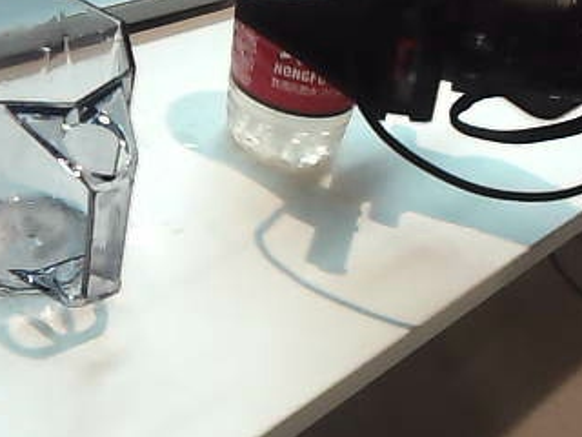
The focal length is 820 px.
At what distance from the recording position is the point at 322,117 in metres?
0.418

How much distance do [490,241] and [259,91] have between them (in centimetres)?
14.3

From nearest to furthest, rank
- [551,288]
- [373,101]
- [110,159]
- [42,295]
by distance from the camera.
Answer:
[110,159], [42,295], [373,101], [551,288]

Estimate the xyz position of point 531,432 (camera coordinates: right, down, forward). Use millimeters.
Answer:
(388, 344, 1313)

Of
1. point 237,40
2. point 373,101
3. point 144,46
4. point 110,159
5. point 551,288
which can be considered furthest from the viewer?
point 551,288

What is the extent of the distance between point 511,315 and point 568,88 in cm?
119.1

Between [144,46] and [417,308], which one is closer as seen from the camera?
[417,308]

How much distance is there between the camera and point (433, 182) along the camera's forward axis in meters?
0.461

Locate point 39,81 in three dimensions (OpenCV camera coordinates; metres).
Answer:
(-0.105, -0.057, 0.349)

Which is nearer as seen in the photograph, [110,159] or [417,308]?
[110,159]

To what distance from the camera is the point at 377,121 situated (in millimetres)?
384

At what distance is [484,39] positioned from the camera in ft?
1.189

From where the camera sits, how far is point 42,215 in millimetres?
306

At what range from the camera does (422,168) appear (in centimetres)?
43.7

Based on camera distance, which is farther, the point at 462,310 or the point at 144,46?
the point at 144,46

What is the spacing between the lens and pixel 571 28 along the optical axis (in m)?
0.355

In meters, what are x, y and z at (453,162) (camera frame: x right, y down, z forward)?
(0.094, -0.032, 0.479)

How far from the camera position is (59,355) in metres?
0.328

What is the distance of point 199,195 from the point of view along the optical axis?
1.360ft

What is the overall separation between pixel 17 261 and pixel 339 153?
0.199 m

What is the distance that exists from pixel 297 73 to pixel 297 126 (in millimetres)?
32

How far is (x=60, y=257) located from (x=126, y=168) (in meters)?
0.054
